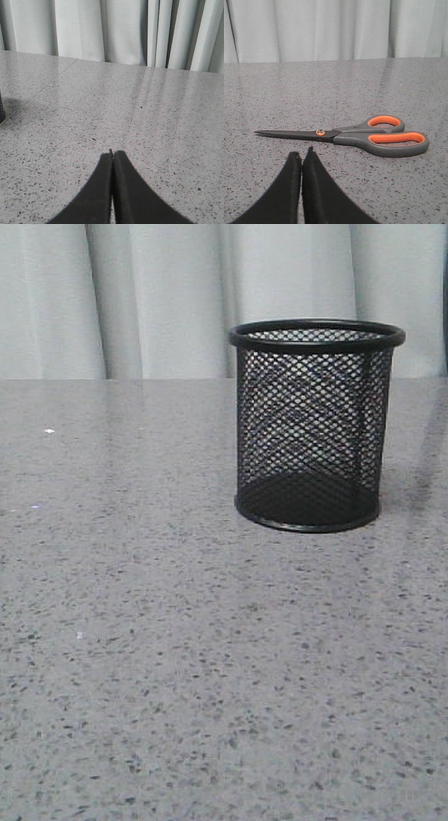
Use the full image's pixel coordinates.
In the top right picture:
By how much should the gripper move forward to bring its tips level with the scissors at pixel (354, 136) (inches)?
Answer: Along the gripper's pointing direction, the scissors at pixel (354, 136) lies ahead of the fingertips by 5.3in.
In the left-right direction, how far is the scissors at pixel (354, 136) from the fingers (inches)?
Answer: The left-right offset of the scissors at pixel (354, 136) with respect to the end effector is 2.4in to the right.
